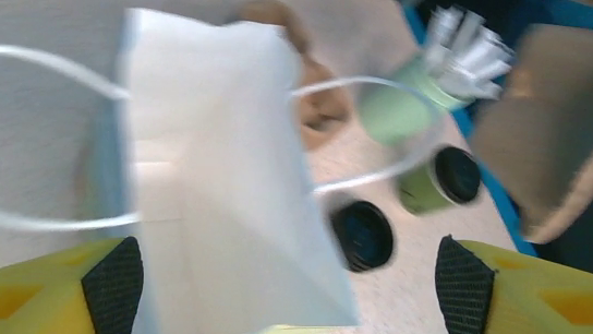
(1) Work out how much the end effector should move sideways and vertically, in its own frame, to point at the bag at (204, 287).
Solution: left 3.5 inches, down 12.1 inches
